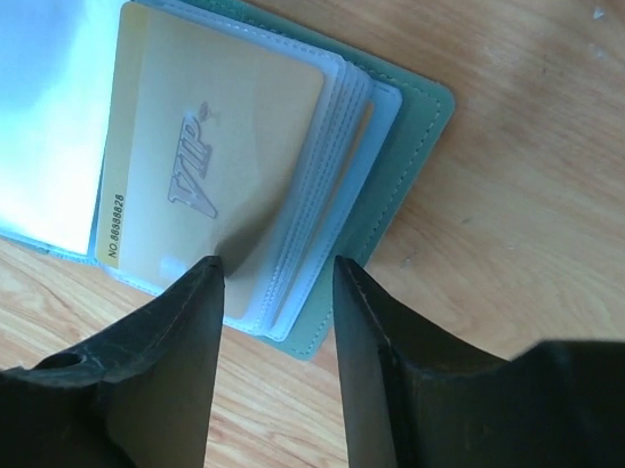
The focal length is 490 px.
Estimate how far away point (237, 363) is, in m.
0.189
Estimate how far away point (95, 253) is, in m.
0.165
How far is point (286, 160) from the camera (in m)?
0.130
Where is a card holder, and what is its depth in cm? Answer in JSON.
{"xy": [209, 1], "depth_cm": 12.9}
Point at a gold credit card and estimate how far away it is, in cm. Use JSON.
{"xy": [213, 102], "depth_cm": 12.8}
